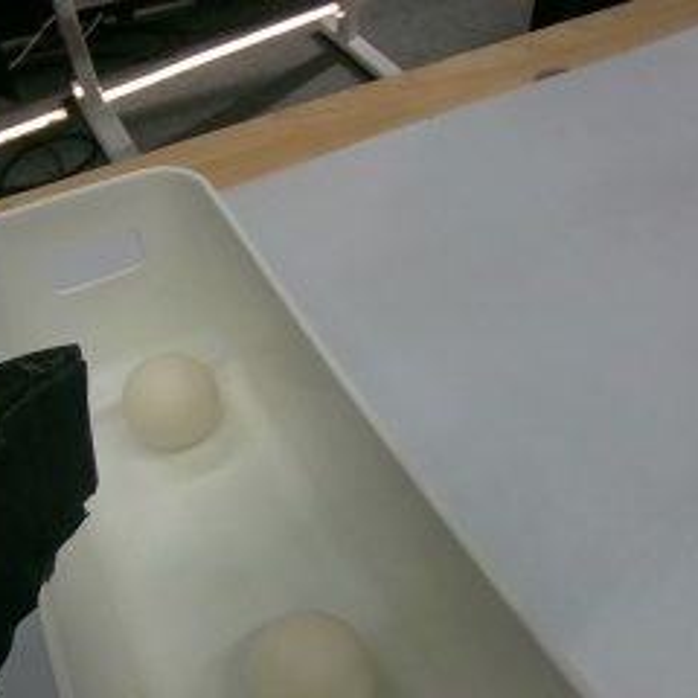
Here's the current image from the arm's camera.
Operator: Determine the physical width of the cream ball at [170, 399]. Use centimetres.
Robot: 3.8 cm
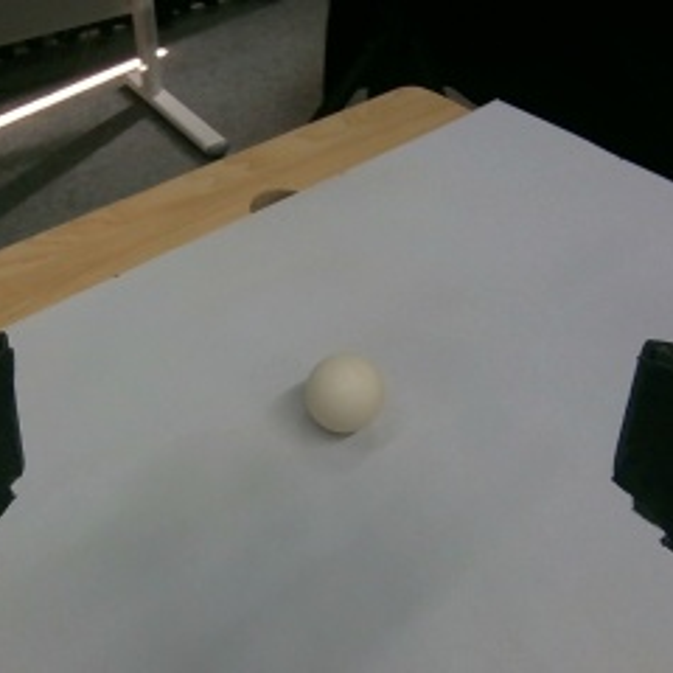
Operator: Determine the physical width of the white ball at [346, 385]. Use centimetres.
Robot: 3.9 cm
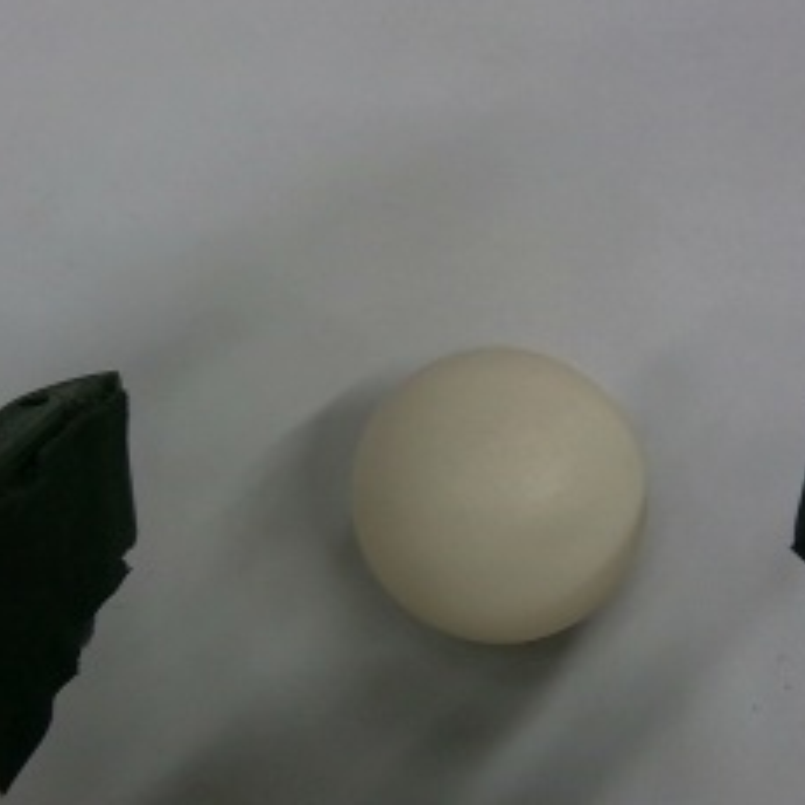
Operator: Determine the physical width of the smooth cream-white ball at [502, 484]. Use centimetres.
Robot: 3.7 cm
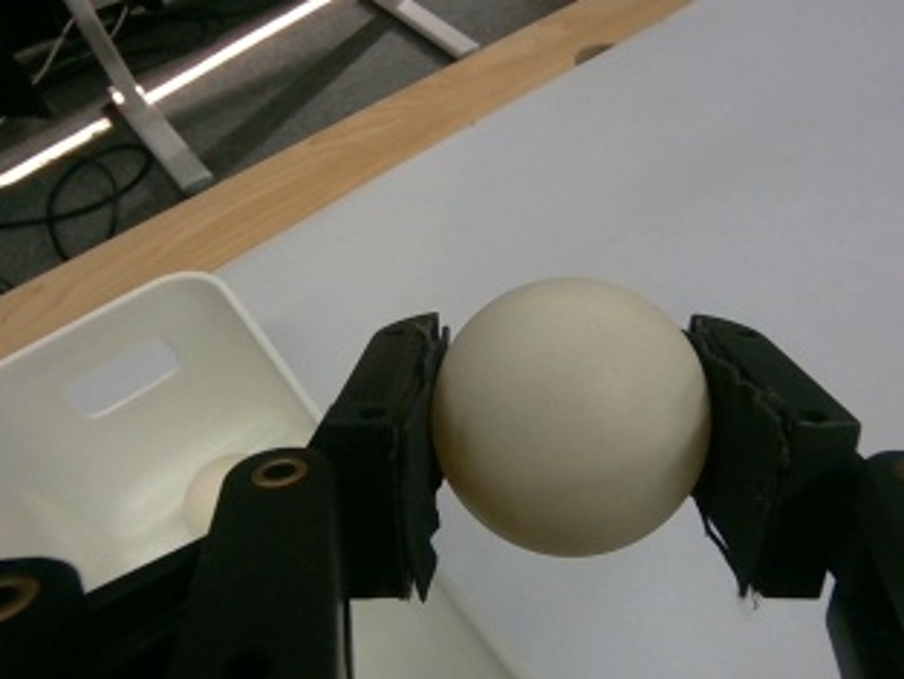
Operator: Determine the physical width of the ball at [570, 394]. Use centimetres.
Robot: 3.9 cm
